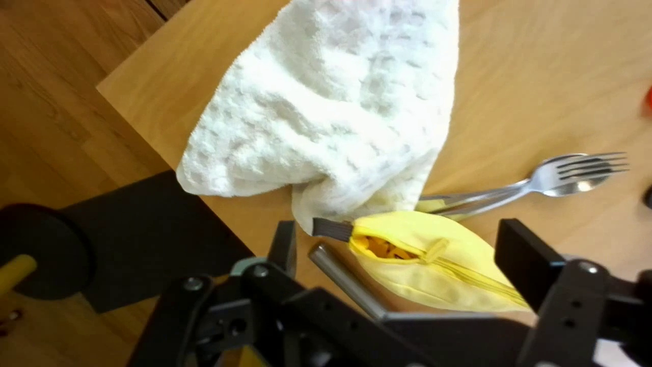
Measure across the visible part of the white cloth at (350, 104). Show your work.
Actual size ≈ 18.2 cm
Edges: (232, 65), (445, 137)
Size in the image = sqrt((445 - 232)^2 + (137 - 65)^2) = 225 px
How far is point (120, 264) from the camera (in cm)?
129.9
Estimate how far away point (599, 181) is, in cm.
34.6
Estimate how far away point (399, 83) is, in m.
0.264
